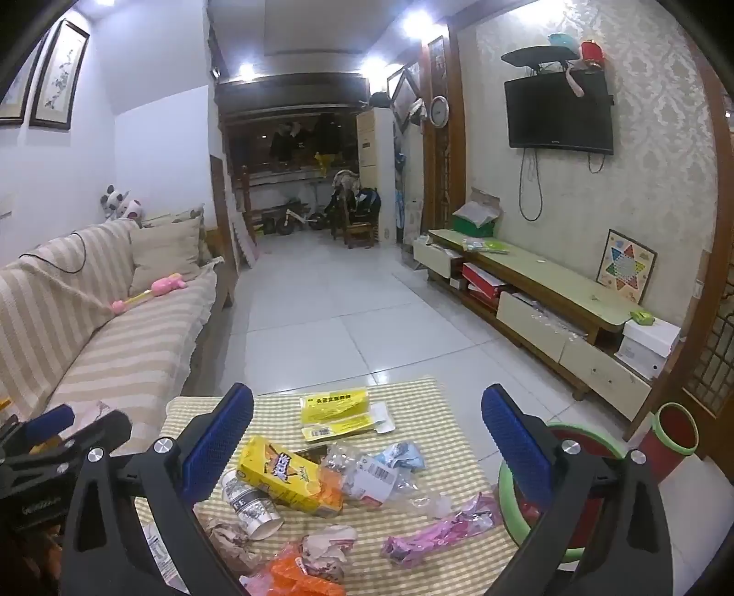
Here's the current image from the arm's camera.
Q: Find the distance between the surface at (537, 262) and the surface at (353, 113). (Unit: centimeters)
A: 361.8
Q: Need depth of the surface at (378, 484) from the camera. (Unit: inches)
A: 11.0
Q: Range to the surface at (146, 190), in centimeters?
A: 146.2
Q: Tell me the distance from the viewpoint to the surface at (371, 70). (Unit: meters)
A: 2.761
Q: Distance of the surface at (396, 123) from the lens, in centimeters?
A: 282.6
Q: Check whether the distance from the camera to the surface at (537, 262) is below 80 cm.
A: no
